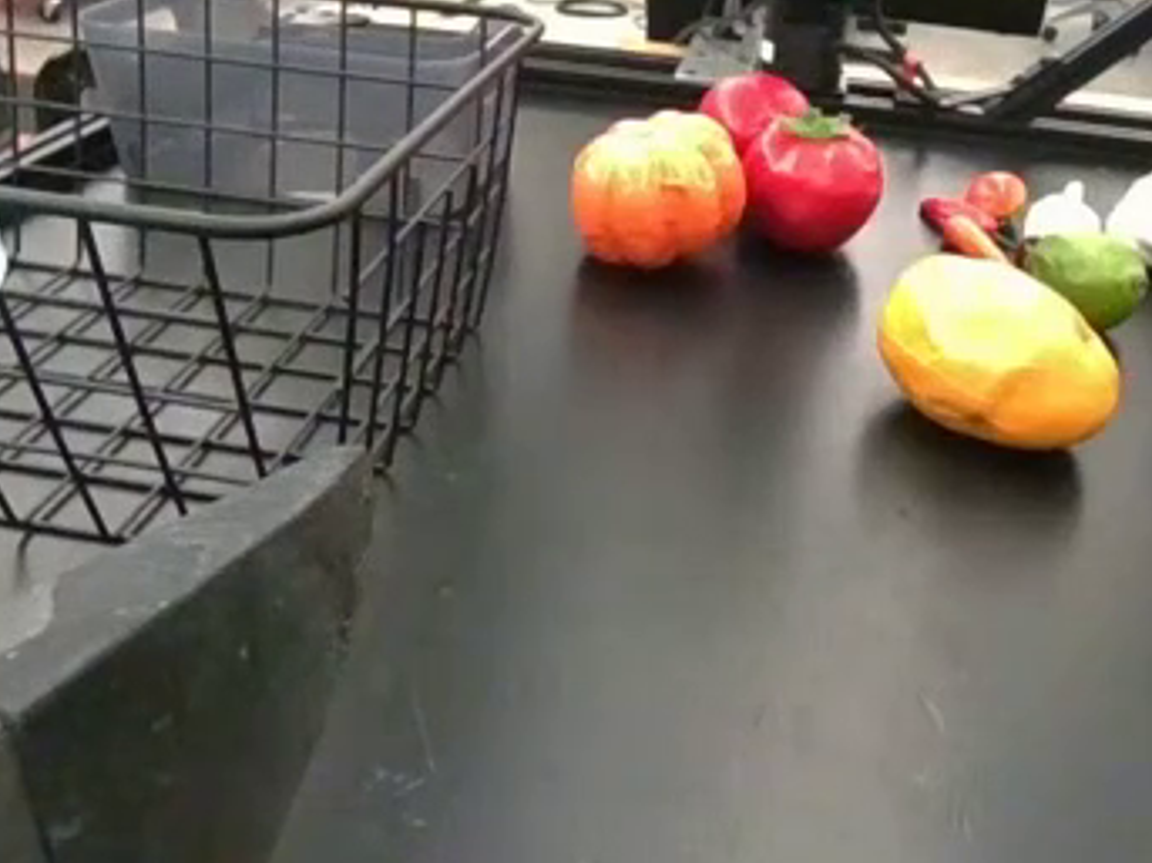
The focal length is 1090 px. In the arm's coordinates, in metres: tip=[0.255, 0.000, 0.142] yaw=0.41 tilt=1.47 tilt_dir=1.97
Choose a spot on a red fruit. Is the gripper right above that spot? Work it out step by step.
Red fruit: pixel (814, 169)
Where the gripper would land: below the picture
Error right in the picture ≈ 0.061 m
Error up in the picture ≈ 0.405 m
Picture right, in the arm's axes = (cos(yaw), sin(yaw)) = (cos(0.41), sin(0.41)) = (0.917, 0.399)
Picture up, in the arm's axes = (-sin(yaw), cos(yaw)) = (-0.399, 0.917)
Move = error right × picture right + error up × picture up = 0.061 × (0.917, 0.399) + 0.405 × (-0.399, 0.917) = (-0.106, 0.396) m
New position = tip + move = (0.255, 0.000) + (-0.106, 0.396) = (0.149, 0.396) m
Length of the move = √((-0.106)² + 0.396²) = 0.410 m
Lined up (within 0.02 m)? 0.410 ≥ 0.02, so no
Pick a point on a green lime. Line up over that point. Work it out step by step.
Green lime: pixel (1089, 263)
Where the gripper would land: below the picture
Error right in the picture ≈ 0.179 m
Error up in the picture ≈ 0.349 m
Picture right, in the arm's axes = (cos(yaw), sin(yaw)) = (cos(0.41), sin(0.41)) = (0.917, 0.399)
Picture up, in the arm's axes = (-sin(yaw), cos(yaw)) = (-0.399, 0.917)
Move = error right × picture right + error up × picture up = 0.179 × (0.917, 0.399) + 0.349 × (-0.399, 0.917) = (0.025, 0.391) m
New position = tip + move = (0.255, 0.000) + (0.025, 0.391) = (0.280, 0.391) m
Length of the move = √(0.025² + 0.391²) = 0.392 m
Lined up already (within 0.02 m)? 0.392 ≥ 0.02, so no
